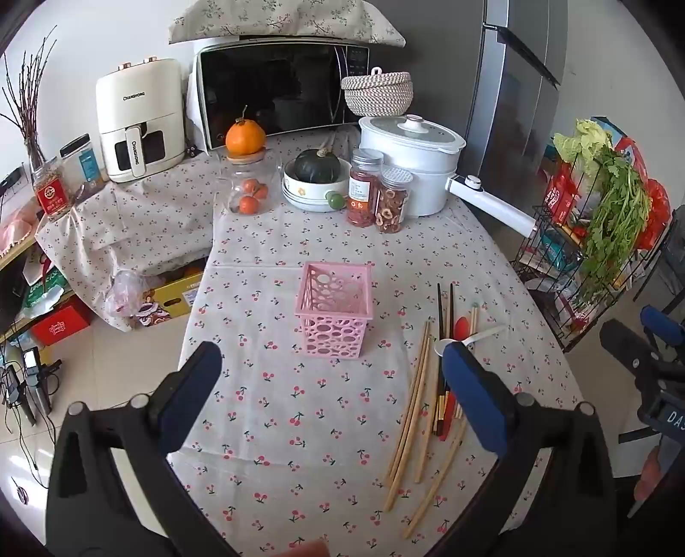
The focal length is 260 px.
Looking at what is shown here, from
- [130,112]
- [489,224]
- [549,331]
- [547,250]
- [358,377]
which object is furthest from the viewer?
[489,224]

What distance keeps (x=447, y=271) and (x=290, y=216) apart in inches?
12.96

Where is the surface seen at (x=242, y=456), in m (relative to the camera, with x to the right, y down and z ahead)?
(-0.098, 0.207, 0.225)

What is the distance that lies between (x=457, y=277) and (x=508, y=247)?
77.0cm

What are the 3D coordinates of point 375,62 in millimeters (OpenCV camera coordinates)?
(161, -746, 726)

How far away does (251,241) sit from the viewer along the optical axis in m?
0.477

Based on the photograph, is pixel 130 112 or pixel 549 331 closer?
pixel 549 331

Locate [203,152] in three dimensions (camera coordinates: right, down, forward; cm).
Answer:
(-33.6, -30.9, 58.9)

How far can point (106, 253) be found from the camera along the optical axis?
1.662 feet

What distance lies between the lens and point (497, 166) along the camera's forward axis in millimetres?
680

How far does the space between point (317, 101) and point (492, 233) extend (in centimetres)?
92.1

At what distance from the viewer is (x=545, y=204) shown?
44.2cm

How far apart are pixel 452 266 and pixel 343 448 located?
364mm

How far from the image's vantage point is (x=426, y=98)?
25.61 inches

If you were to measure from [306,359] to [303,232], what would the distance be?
0.260 meters

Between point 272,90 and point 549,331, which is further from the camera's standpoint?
point 272,90

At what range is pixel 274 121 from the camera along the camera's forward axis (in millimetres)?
571

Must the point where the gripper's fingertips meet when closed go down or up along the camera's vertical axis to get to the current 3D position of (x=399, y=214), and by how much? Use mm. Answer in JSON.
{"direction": "up", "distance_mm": 139}

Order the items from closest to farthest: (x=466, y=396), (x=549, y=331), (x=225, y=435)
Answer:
(x=466, y=396) → (x=225, y=435) → (x=549, y=331)

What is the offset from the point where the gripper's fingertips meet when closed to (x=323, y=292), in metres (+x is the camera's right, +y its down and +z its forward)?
(-0.010, -0.006, 0.205)

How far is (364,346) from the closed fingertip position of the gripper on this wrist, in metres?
0.225

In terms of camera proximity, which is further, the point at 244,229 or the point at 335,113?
the point at 335,113

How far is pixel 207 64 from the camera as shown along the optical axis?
38.1 centimetres

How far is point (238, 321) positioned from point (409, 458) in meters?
0.289

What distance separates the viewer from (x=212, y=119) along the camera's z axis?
1.564ft

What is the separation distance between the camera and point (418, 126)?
47.3 cm

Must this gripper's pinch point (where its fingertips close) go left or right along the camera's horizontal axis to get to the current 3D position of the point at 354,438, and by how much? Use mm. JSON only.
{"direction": "right", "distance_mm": 27}
